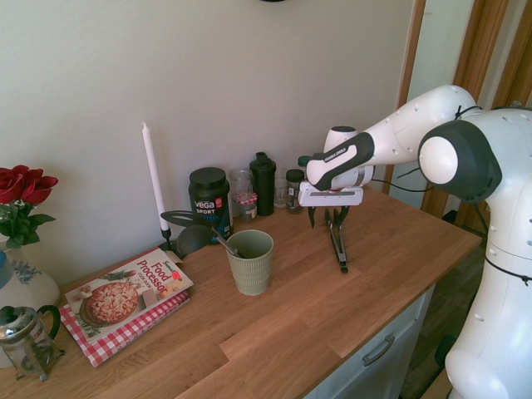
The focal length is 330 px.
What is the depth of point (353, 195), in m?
1.007
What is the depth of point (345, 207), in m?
1.039
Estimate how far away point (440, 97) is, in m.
0.518
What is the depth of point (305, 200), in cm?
100.3
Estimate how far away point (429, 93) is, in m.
0.545
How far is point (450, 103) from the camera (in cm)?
51.0
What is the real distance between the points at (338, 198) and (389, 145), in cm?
39.2
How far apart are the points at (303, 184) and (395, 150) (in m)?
0.388
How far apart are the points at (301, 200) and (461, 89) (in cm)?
55.4
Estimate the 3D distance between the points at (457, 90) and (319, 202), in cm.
54.4
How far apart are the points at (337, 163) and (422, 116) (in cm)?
22.6
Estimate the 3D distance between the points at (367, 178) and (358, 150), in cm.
19.0
